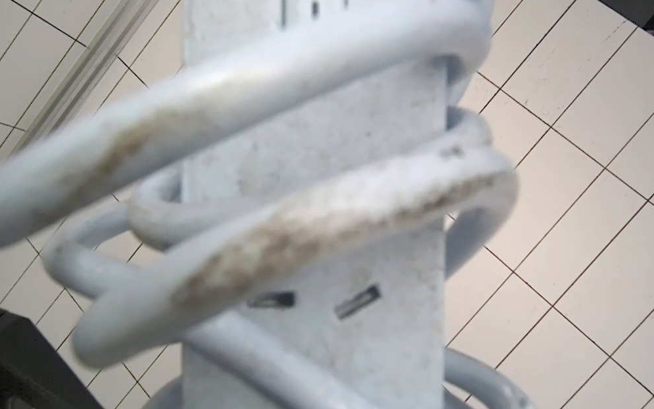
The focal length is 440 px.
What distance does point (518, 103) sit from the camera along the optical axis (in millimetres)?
575

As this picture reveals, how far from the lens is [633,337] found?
20.27 inches

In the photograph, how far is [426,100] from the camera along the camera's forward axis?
71 mm

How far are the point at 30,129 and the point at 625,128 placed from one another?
0.857 metres

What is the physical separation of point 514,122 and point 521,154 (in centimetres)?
3.9

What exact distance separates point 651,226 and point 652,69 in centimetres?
17.4

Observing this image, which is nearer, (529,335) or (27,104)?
(529,335)

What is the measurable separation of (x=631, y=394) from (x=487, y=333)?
16.1 centimetres

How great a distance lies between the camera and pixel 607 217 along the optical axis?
536 mm

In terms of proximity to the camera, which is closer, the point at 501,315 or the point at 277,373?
the point at 277,373

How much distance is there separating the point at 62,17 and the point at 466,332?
69.4 cm

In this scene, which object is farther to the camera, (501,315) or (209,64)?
(501,315)

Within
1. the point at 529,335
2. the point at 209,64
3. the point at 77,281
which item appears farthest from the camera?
the point at 529,335

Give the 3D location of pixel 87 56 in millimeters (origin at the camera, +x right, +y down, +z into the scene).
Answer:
(-383, -220, 698)

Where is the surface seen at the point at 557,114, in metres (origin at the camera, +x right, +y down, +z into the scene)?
(0.284, -0.103, 0.562)

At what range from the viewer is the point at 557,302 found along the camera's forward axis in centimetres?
53.7

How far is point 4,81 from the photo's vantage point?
24.79 inches

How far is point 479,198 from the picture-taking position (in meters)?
0.070

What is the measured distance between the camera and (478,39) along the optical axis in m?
0.073

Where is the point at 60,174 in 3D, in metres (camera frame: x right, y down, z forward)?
(-0.034, -0.004, 0.055)

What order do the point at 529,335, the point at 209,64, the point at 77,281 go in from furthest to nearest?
1. the point at 529,335
2. the point at 77,281
3. the point at 209,64

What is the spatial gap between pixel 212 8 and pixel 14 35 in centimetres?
69.9

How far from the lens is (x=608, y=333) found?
1.709ft
